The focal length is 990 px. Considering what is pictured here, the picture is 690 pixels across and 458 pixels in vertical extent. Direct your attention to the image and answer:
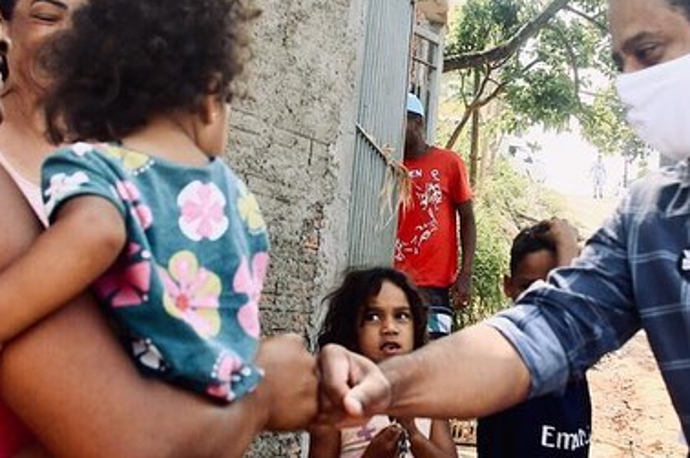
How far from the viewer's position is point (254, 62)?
3.32 m

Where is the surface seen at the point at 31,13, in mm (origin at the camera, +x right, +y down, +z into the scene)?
(-675, -465, 2155)

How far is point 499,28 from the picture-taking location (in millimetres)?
12355

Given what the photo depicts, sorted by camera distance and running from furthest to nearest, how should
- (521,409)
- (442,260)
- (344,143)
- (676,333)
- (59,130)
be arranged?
(442,260)
(344,143)
(521,409)
(676,333)
(59,130)

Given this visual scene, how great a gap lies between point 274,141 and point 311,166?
313 mm

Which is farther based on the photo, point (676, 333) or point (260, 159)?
point (260, 159)

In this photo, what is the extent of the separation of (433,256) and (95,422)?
16.5ft

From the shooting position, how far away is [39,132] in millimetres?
2130

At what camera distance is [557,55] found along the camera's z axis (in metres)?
13.6

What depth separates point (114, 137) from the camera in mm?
1497

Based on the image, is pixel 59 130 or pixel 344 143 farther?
pixel 344 143

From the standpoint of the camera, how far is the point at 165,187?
141 centimetres

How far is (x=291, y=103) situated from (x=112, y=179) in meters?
2.29

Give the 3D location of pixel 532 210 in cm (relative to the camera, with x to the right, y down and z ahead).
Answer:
(380, -37, 1998)

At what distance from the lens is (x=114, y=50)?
151 cm

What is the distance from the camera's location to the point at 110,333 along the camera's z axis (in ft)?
4.21

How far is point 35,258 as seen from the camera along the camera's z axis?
1.22m

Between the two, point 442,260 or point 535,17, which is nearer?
point 442,260

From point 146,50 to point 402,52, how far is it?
491 centimetres

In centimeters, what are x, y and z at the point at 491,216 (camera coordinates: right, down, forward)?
(236, -21, 1580)

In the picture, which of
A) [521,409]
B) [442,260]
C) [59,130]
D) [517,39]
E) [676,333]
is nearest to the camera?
[59,130]

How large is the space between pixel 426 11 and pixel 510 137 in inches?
300

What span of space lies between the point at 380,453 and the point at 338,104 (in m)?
1.52
